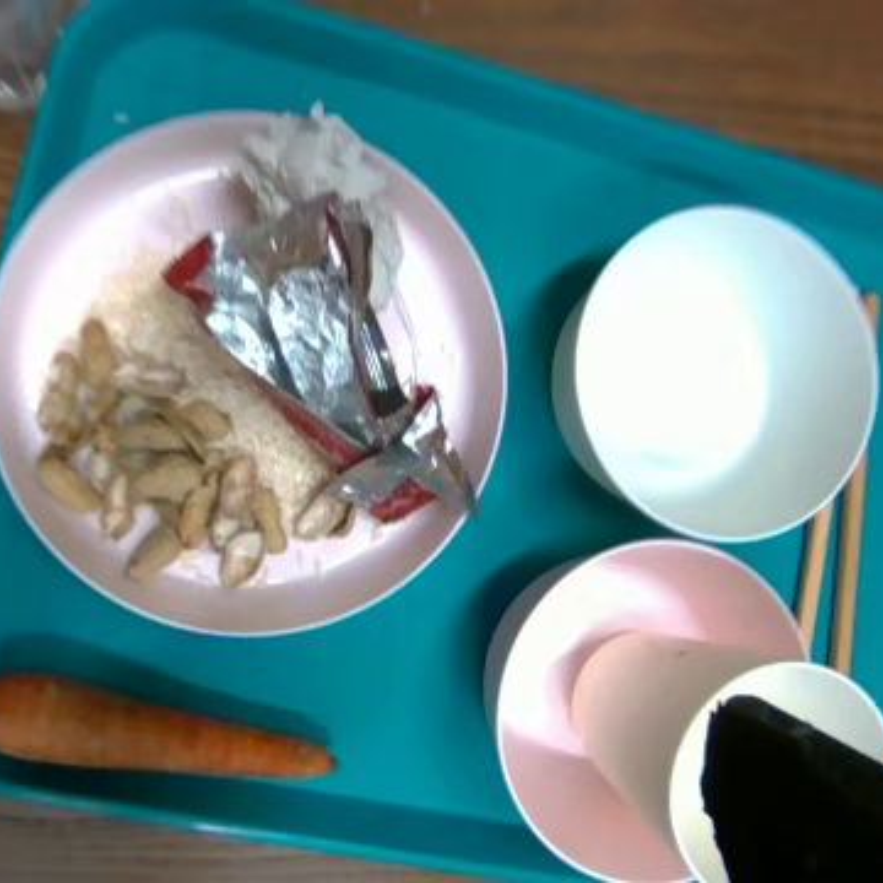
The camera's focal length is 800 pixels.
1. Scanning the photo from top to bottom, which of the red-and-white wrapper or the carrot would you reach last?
the carrot
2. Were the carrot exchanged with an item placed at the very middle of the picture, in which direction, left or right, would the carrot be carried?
right
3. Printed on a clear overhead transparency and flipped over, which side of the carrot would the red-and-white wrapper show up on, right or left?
left
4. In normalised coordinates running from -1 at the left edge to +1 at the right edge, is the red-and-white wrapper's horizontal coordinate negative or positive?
negative
